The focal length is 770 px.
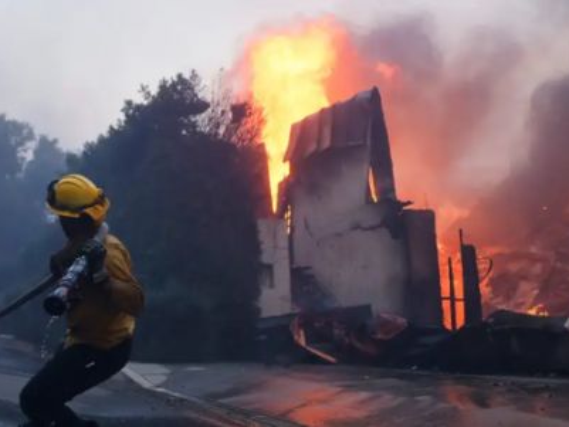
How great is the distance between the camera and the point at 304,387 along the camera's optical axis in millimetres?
9842

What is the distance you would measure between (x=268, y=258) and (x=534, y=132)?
16.0m

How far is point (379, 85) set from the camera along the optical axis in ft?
94.6

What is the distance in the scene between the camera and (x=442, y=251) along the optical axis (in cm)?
2539

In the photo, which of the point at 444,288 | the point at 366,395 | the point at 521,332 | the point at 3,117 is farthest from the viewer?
the point at 3,117

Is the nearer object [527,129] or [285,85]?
[285,85]

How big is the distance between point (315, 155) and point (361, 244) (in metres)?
2.61

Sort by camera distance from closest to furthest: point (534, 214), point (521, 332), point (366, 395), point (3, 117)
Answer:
point (366, 395) → point (521, 332) → point (534, 214) → point (3, 117)

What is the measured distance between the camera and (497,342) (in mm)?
11142

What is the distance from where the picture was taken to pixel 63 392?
3724 mm

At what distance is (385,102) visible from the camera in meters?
29.4

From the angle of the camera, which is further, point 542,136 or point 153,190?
point 542,136

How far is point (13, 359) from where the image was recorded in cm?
1488

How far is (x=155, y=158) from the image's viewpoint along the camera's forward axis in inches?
781

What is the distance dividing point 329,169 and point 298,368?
24.6ft

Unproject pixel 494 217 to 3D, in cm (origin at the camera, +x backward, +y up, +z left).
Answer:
(-2779, -15, -745)

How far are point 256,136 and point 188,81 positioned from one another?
297 centimetres

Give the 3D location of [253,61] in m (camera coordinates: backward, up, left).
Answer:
(-25.39, 5.02, 1.04)

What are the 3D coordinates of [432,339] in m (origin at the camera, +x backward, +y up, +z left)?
(-12.58, -2.04, -2.38)

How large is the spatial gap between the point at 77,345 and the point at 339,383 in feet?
22.4

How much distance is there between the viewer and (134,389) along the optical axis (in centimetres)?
1042

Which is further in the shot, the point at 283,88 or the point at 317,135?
the point at 283,88

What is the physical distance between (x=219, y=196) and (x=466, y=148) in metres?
16.0
